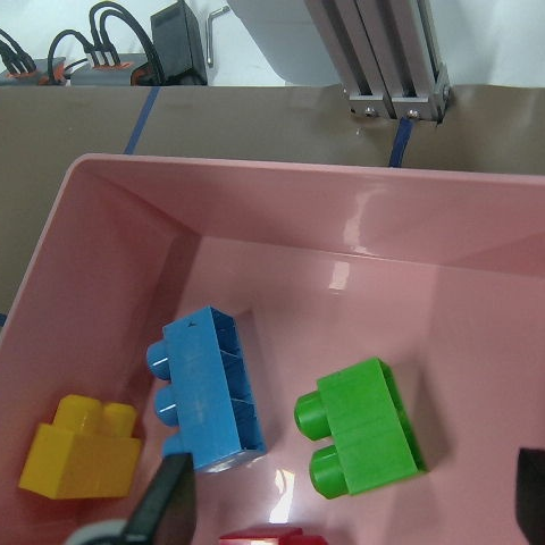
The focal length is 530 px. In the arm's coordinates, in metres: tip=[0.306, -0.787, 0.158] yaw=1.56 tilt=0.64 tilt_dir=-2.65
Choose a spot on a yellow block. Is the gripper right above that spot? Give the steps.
Yellow block: at (82, 454)
Going straight down, the gripper lands at: (432, 485)
Gap right in the image ≈ -0.195 m
Gap up in the image ≈ 0.022 m
Image right, in the arm's axes = (cos(yaw), sin(yaw)) = (cos(1.56), sin(1.56)) = (0.011, 1.000)
Image up, in the arm's axes = (-sin(yaw), cos(yaw)) = (-1.000, 0.011)
Move = gap right × image right + gap up × image up = -0.195 × (0.011, 1.000) + 0.022 × (-1.000, 0.011) = (-0.024, -0.195) m
Target = tip + move = (0.306, -0.787) + (-0.024, -0.195) = (0.282, -0.982) m
Distance to move = √((-0.024)² + (-0.195)²) = 0.196 m
Lined up (within 0.02 m)? 0.196 ≥ 0.02, so no
